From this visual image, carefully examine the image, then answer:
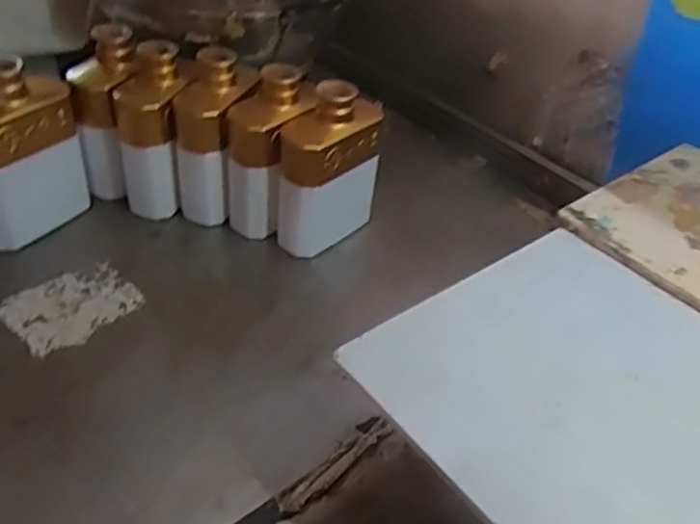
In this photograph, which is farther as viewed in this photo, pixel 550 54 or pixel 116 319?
pixel 550 54

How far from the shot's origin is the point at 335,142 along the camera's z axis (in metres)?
0.560

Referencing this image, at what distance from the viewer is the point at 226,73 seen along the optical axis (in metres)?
0.579

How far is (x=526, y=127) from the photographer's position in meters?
0.759

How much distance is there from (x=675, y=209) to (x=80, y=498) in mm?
507

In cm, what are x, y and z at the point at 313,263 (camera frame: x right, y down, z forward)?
(-3.6, 0.1, 62.6)

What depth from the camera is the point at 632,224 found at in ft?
1.624

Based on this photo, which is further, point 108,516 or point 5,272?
point 5,272

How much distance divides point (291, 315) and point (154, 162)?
0.201m

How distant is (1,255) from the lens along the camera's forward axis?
0.587 m

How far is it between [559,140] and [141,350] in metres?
0.519

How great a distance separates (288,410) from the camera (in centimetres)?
50.1

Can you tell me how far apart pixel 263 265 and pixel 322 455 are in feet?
0.722

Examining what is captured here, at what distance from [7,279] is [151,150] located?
18.0 cm

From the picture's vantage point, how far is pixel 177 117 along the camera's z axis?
57.3cm

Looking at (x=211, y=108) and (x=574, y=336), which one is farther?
(x=211, y=108)

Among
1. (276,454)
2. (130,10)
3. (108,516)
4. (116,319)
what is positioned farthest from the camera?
(130,10)

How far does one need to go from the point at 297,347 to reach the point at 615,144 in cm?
41.7

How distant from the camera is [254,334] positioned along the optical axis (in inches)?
22.27

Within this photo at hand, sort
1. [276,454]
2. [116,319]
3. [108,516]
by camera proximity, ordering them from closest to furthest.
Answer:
[108,516] < [276,454] < [116,319]

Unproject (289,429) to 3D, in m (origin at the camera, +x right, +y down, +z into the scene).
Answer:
(-0.047, 0.131, 0.488)

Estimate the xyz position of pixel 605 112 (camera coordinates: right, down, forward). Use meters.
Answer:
(0.277, -0.163, 0.674)

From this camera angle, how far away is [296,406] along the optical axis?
503 millimetres
